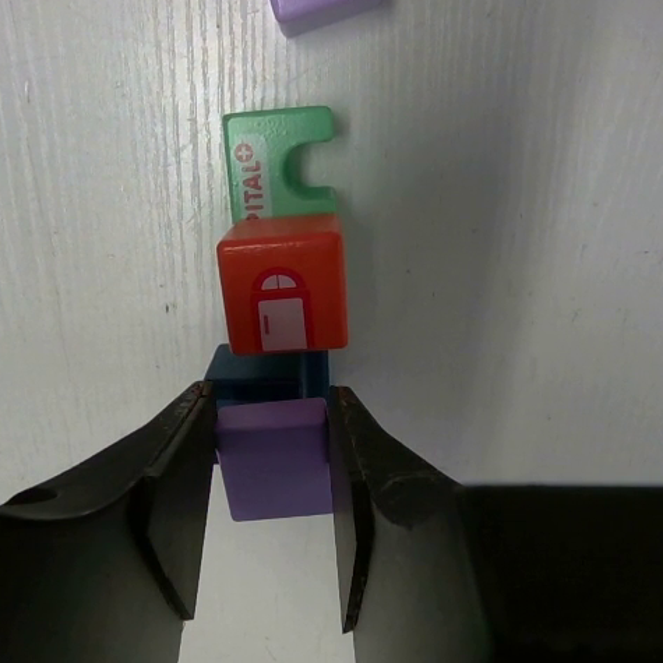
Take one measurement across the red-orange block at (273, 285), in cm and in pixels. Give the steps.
Actual span ≈ 2.9 cm
Edges: (222, 289), (343, 281)
Span in pixels = sqrt((343 - 222)^2 + (289 - 281)^2) = 121 px
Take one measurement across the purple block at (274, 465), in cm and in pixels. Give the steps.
Actual span ≈ 3.3 cm
Edges: (269, 402), (279, 517)
Span in pixels = sqrt((279 - 269)^2 + (517 - 402)^2) = 115 px
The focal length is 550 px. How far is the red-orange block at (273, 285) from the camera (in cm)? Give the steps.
Depth = focal length * actual span / span in pixels = 550 * 2.9 / 121 = 13.2 cm
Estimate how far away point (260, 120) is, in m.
0.146
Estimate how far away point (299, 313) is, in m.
0.134
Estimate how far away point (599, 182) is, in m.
0.175
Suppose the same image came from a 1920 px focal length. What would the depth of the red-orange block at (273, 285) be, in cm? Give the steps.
Depth = focal length * actual span / span in pixels = 1920 * 2.9 / 121 = 46.0 cm
